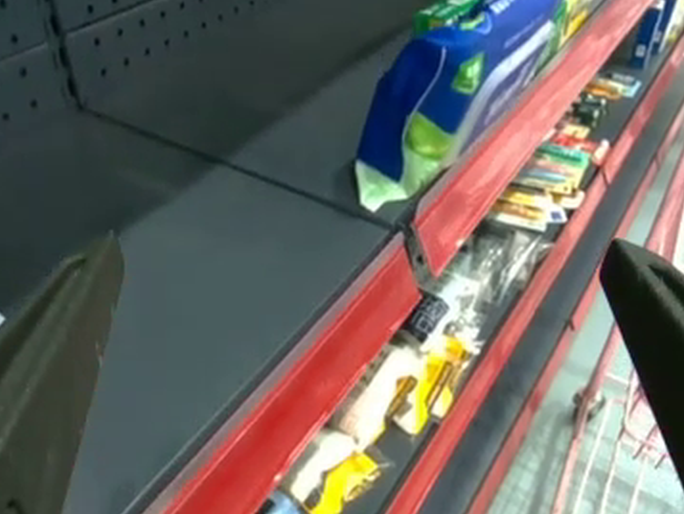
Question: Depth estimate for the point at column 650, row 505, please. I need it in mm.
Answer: I'd estimate 1206 millimetres.

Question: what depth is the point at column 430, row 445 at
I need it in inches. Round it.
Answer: Close to 29 inches.

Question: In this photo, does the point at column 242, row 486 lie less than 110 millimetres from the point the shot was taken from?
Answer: no

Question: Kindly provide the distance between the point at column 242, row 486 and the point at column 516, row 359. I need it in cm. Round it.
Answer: I get 110 centimetres.

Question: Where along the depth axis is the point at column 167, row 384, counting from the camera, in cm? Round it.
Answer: 29 centimetres from the camera.

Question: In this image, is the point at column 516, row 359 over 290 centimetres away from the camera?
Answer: no

